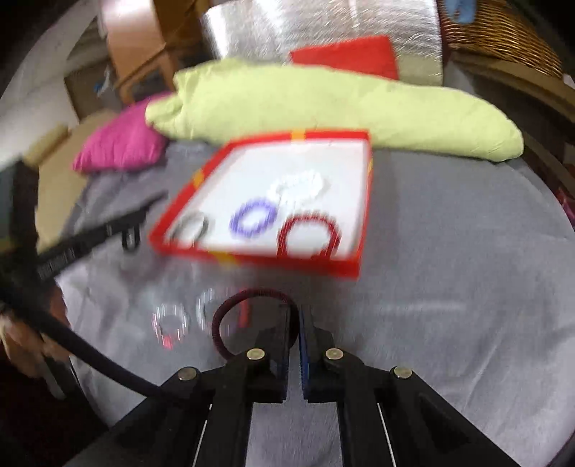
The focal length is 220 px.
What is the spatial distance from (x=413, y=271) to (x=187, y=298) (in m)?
0.222

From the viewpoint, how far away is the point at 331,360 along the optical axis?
0.228 ft

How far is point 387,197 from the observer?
244 mm

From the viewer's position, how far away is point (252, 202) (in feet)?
0.876

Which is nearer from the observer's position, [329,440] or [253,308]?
[329,440]

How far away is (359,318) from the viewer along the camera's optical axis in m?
0.161

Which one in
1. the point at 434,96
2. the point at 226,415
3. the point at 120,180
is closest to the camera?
the point at 226,415

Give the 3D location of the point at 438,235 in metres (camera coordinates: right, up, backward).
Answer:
(0.155, 0.018, -0.194)

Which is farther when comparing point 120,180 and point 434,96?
point 120,180

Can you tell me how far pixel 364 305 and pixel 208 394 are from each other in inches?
5.41

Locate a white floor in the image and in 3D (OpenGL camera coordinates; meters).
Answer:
(344, 168), at (0.074, 0.118, -0.286)

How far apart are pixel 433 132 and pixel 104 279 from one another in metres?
0.590

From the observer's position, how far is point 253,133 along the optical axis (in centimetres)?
38.3

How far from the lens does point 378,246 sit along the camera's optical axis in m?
0.200

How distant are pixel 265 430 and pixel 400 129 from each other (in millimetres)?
420

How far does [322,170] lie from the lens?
0.959 ft

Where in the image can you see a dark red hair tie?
(251, 316)

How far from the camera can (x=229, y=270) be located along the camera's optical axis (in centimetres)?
21.9

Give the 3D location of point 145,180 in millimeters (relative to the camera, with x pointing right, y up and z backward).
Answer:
(-423, 212, -512)
